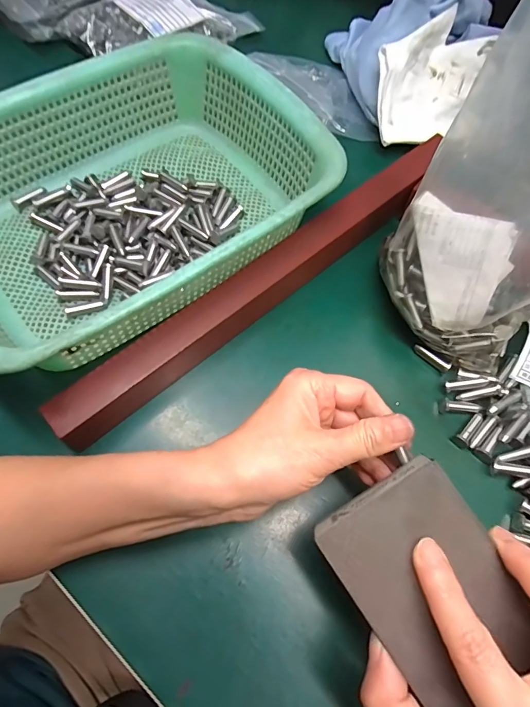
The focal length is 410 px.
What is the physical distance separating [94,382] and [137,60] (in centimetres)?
27.5

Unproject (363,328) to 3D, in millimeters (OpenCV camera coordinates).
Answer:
(82, -21, 340)

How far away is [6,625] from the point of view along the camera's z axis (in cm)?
41.4

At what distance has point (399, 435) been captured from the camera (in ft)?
0.67

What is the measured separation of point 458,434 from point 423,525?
12.8 cm

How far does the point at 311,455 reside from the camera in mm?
197

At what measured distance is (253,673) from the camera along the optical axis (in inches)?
9.11

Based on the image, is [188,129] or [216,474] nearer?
[216,474]

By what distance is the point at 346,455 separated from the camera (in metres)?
0.20

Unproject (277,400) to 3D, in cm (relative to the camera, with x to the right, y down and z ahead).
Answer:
(0.7, 2.5, 21.8)

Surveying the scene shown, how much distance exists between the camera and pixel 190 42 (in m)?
0.34

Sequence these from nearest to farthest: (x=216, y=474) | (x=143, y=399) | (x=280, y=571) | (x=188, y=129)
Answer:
(x=216, y=474)
(x=280, y=571)
(x=143, y=399)
(x=188, y=129)

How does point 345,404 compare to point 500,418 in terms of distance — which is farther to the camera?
point 500,418

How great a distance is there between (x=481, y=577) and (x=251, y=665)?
140 mm

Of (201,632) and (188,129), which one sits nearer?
(201,632)

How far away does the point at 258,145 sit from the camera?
0.36 m

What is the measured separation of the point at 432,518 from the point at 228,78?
0.37m

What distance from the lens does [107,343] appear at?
0.28 metres

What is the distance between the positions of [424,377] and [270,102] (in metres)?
0.25

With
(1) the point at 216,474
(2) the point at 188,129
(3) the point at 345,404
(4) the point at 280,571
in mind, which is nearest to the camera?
(1) the point at 216,474

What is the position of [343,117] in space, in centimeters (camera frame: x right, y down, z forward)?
(8.1, -24.3, 41.9)

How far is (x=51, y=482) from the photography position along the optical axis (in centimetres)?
21.0

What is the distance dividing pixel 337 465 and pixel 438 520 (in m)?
0.05
